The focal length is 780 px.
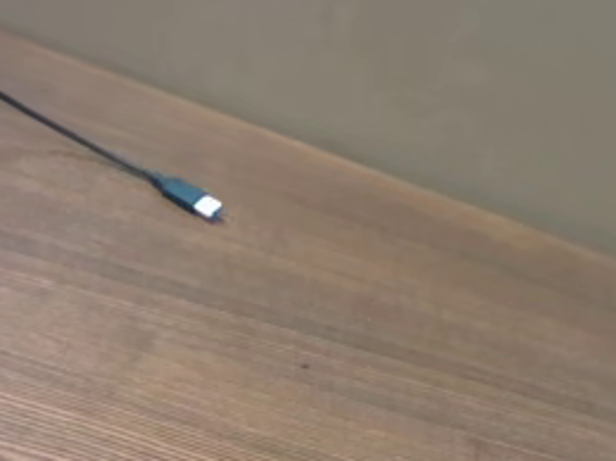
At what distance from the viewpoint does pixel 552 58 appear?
574mm

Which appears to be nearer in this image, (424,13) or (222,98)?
(424,13)

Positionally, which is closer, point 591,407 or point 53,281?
point 53,281

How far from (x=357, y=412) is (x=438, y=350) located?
0.082 m

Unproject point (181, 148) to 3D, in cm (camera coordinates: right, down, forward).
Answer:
(-8.3, -5.6, 56.1)

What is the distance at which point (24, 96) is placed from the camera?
55.8cm

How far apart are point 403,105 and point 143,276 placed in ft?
0.918

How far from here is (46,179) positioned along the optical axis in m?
0.477

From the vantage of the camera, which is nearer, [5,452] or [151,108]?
[5,452]

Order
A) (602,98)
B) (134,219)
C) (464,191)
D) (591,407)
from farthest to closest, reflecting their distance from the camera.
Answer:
(464,191), (602,98), (134,219), (591,407)

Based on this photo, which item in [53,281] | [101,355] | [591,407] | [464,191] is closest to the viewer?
[101,355]

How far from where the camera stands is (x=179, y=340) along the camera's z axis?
0.385 metres

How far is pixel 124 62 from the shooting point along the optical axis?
2.113 feet

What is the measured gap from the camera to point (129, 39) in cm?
63.5

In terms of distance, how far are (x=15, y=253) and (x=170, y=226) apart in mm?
88

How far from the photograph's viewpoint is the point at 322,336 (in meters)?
0.417

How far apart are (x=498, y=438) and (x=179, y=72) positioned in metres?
0.396

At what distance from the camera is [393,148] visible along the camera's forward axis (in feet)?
2.078

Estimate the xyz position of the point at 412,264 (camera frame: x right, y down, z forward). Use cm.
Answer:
(7.1, 2.3, 51.1)

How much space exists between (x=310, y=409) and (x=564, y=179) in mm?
349

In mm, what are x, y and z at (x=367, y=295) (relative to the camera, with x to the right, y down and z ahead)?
(37, 39, 464)

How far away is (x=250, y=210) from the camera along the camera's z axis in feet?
1.683

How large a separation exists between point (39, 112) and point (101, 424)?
28.0 cm
